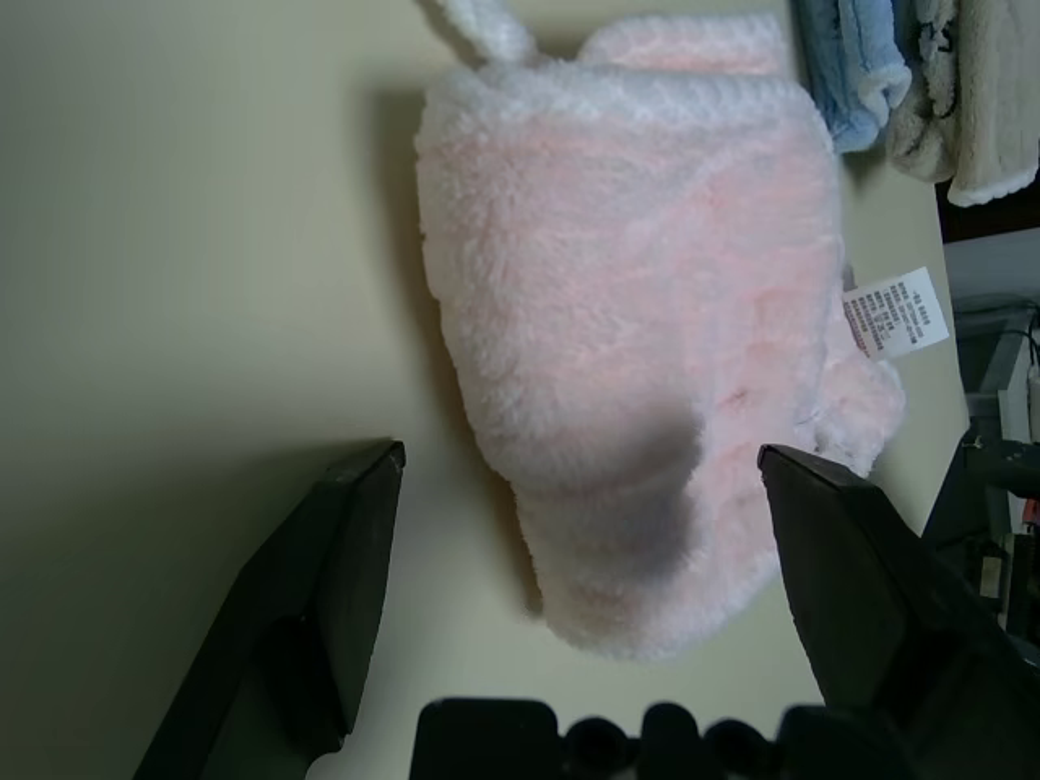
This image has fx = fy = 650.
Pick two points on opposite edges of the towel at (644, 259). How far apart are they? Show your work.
Real size ~ 13.9 cm
Edge pixels: (584, 45), (742, 608)
Size in pixels = sqrt((742 - 584)**2 + (608 - 45)**2) = 585 px
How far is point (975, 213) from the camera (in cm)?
162.1
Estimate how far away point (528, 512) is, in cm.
14.0
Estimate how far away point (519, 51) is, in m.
0.15
